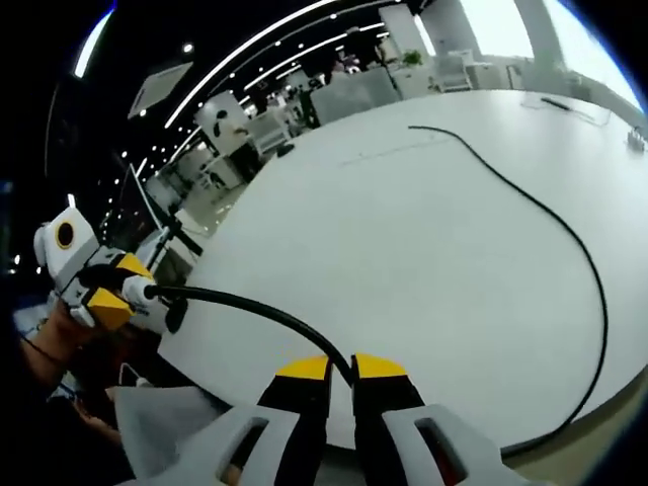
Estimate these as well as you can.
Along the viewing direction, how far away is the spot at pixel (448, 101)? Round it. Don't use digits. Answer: sixty-three centimetres
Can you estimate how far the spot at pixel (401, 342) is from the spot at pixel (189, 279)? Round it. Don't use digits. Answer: fifty-nine centimetres
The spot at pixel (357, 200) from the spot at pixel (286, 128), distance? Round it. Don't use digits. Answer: two hundred eighty-five centimetres
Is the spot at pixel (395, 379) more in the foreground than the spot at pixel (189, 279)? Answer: yes
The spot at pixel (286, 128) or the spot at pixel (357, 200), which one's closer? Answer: the spot at pixel (357, 200)
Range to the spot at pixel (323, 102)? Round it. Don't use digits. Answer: ninety-eight centimetres
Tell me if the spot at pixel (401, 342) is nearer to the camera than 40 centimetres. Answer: yes
